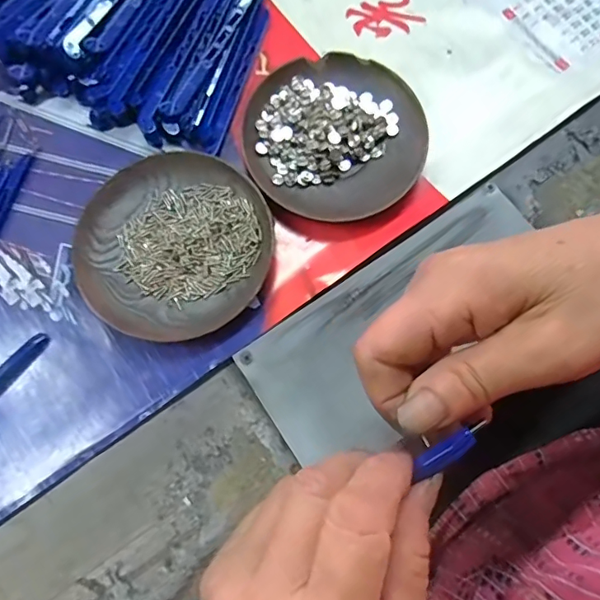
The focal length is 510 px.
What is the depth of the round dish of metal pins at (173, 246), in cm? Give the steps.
Opposite edges: (71, 246), (274, 246)
Physical size ≈ 12.4 cm
Size in the image = 274 - 71 = 203 px
Distance = focal length × physical size / size in the image = 510 × 12.4 / 203 = 31.2 cm
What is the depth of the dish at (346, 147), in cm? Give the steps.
Opposite edges: (242, 136), (429, 136)
Physical size ≈ 12.0 cm
Size in the image = 429 - 242 = 187 px
Distance = focal length × physical size / size in the image = 510 × 12.0 / 187 = 32.7 cm
